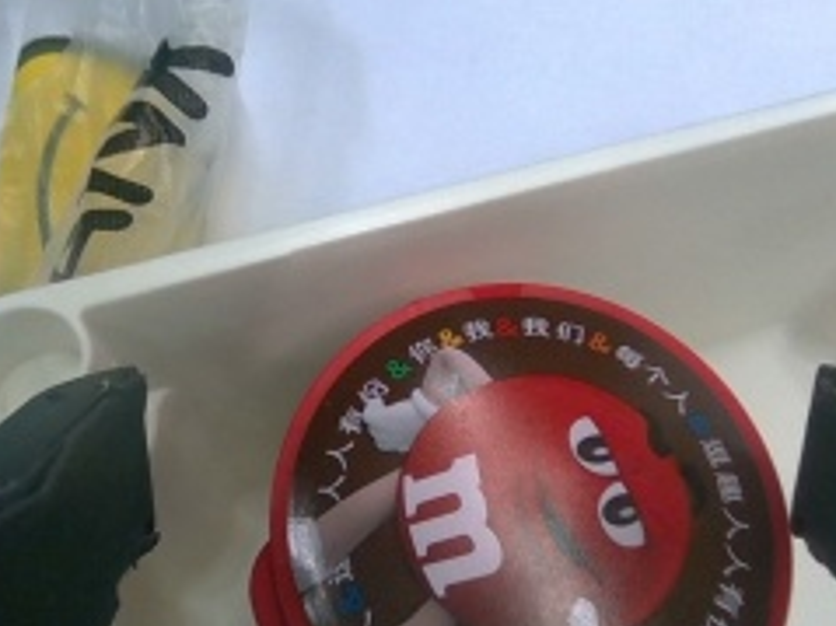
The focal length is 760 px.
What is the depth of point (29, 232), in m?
0.179
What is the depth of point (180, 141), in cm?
15.8
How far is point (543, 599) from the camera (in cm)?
8.6
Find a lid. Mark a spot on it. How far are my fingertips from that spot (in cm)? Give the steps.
Where the fingertips would meet: pixel (467, 403), depth ≈ 11.2 cm
Lid: pixel (519, 585), depth ≈ 8.7 cm
Ahead = object depth - fingertip depth = 8.7 - 11.2 = -2.5 cm
Right of the fingertips ≈ 0.4 cm
Down from the fingertips ≈ 1.9 cm
Straight-line distance = √(ahead² + right² + down²) = √((-2.5)² + 0.4² + 1.9²) = 3.2 cm
